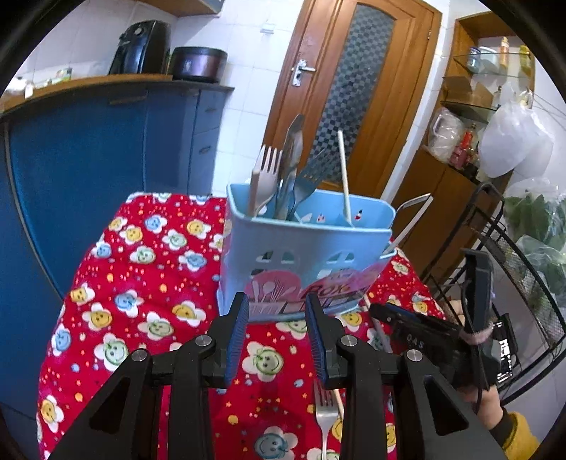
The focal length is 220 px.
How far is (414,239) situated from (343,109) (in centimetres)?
85.2

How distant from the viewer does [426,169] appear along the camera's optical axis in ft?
3.091

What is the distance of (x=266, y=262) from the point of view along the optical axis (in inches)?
6.69

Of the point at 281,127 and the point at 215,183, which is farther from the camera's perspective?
the point at 215,183

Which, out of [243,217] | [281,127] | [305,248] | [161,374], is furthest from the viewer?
[281,127]

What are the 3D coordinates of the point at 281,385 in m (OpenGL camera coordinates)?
(0.003, -0.136, -0.176)

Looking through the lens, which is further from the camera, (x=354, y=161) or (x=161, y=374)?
(x=354, y=161)

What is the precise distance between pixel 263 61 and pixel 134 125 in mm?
939

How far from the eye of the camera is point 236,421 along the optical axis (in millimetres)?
140

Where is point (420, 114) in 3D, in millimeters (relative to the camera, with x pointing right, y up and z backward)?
(915, 828, -1007)

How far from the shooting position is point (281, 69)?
3.254ft

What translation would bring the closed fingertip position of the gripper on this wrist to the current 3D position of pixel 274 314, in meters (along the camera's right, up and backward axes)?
(-0.004, -0.041, -0.091)

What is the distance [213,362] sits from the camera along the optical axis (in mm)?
68

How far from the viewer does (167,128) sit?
0.667m

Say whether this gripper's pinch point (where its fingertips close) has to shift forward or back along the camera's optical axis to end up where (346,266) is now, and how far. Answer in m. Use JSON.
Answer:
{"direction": "forward", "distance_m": 0.067}

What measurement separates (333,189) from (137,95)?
4.154 feet

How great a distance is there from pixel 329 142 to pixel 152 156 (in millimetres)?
1019

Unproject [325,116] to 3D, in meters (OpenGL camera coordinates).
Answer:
(0.280, 0.757, -1.138)

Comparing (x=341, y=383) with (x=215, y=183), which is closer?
(x=341, y=383)

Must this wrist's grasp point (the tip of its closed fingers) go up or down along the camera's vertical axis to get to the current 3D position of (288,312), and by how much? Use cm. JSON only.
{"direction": "down", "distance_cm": 3.9}

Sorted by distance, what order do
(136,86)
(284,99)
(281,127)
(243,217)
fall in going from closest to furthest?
(243,217), (136,86), (284,99), (281,127)

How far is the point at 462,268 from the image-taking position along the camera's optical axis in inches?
20.30

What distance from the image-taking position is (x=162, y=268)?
24.9 cm

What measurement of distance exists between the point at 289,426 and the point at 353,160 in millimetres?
1412

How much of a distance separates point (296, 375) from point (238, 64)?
1471 mm

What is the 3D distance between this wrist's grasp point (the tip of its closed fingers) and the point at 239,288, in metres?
0.066

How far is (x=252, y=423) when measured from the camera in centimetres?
14.2
